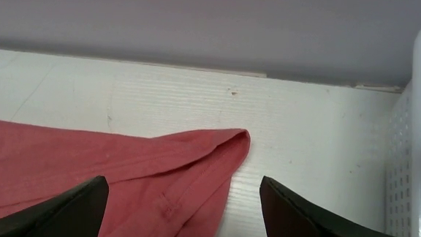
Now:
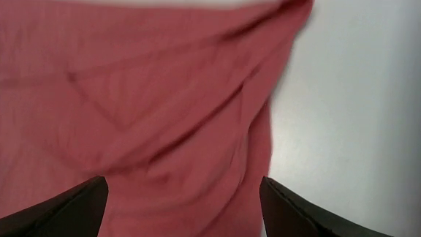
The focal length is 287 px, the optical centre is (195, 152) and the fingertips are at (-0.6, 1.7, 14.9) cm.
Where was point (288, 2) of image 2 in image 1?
[224, 141]
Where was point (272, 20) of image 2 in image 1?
[208, 159]
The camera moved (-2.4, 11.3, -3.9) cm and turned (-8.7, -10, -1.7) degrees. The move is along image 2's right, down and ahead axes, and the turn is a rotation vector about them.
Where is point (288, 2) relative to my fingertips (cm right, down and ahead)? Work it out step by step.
Same point in image 1: (224, 141)
Lens distortion: small
With the camera's turn undone = (224, 141) rotated by (8.7, 10, 1.7) degrees = (278, 97)
Parallax in y = 97 − 2 = 95 px
Pixels from centre = 97 − 152 = -55 px
Depth = (focal length × move down − pixels from centre × move ahead) ÷ parallax = (287 × 11.3 − (-55) × (-3.9)) ÷ 95 = (3243.1 − 214.5) ÷ 95 = 3028.6 ÷ 95 = 31.9 cm
Right of the camera = (x − centre x) × depth ÷ focal length = (288 − 195) × 31.9 ÷ 287 = 10.3 cm
Down from the camera = (y − centre y) × depth ÷ focal length = (2 − 152) × 31.9 ÷ 287 = -16.7 cm
Offset = (right, down, depth) − fingertips = (10.3, -16.7, 31.9) − (-0.6, 1.7, 14.9) = (10.9, -18.4, 17.0) cm
If I closed now, would that point be between the fingertips? no
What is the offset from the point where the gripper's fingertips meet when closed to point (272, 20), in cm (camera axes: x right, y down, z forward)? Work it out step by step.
Same point in image 1: (208, 159)
Lens distortion: small
With the camera's turn undone = (208, 159) rotated by (8.7, 10, 1.7) degrees = (260, 116)
Parallax in y = 116 − 20 = 96 px
Pixels from centre = 116 − 152 = -36 px
Depth = (focal length × move down − pixels from centre × move ahead) ÷ parallax = (287 × 11.3 − (-36) × (-3.9)) ÷ 96 = (3243.1 − 140.4) ÷ 96 = 3102.7 ÷ 96 = 32.3 cm
Right of the camera ≈ 8.8 cm
Down from the camera ≈ -15.0 cm
Offset = (right, down, depth) − fingertips = (8.8, -15.0, 32.3) − (-0.6, 1.7, 14.9) = (9.4, -16.7, 17.4) cm
If I closed now, would that point be between the fingertips? no
